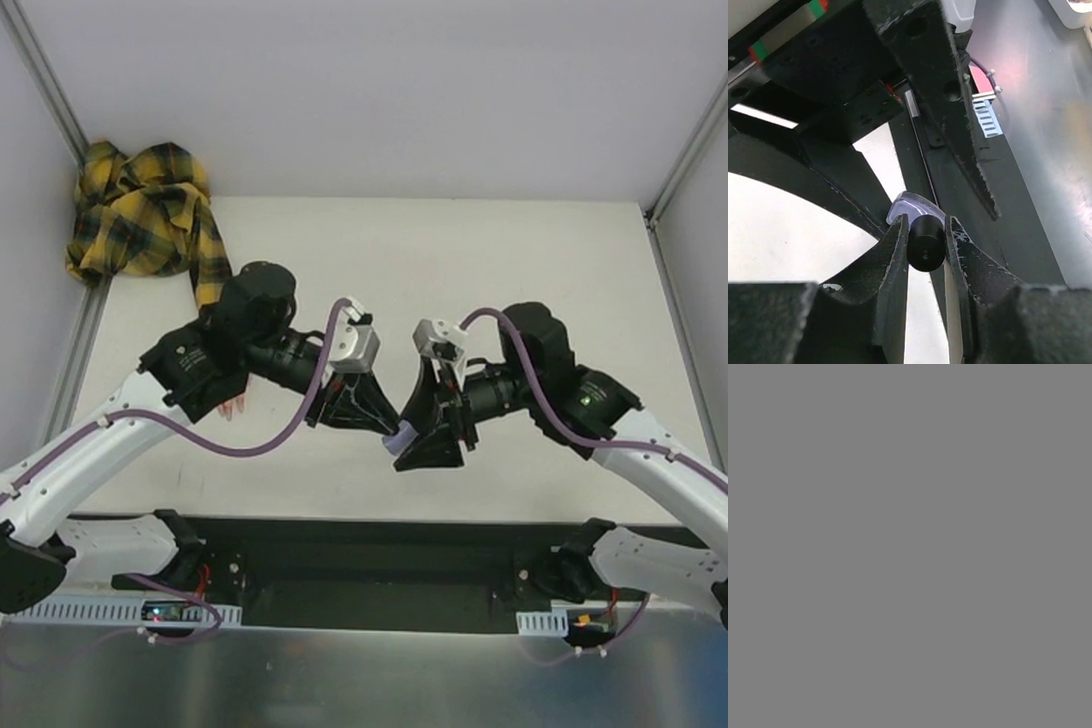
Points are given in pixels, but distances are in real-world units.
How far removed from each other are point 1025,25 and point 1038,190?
0.336 meters

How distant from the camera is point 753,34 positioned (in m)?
0.118

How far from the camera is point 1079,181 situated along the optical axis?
49.3cm

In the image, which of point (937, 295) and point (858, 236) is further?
point (858, 236)

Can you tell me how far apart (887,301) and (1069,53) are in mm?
655

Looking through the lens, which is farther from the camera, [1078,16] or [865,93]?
[1078,16]

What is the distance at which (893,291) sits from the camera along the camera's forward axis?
0.246 ft

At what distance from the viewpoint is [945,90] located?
13.6cm

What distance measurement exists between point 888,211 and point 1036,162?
1.239ft

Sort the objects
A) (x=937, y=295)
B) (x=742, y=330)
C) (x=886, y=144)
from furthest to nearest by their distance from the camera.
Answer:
(x=886, y=144) → (x=937, y=295) → (x=742, y=330)

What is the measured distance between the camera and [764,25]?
0.117 m

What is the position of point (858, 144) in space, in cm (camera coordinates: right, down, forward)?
(-7.6, -5.6, 51.3)

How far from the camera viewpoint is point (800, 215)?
46.3cm

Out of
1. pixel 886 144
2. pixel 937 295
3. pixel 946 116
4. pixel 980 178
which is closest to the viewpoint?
pixel 946 116

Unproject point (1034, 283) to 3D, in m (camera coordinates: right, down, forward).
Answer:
(0.161, 0.131, 0.429)

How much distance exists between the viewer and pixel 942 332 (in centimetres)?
40.9

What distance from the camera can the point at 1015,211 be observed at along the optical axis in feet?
1.537

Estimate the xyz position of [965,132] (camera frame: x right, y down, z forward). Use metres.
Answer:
(0.025, -0.022, 0.150)

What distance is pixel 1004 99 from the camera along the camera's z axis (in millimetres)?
550

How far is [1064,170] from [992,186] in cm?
11.8

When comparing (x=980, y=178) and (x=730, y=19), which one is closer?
(x=730, y=19)

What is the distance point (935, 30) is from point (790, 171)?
8.1cm

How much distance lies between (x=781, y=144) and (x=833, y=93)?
3.0 centimetres
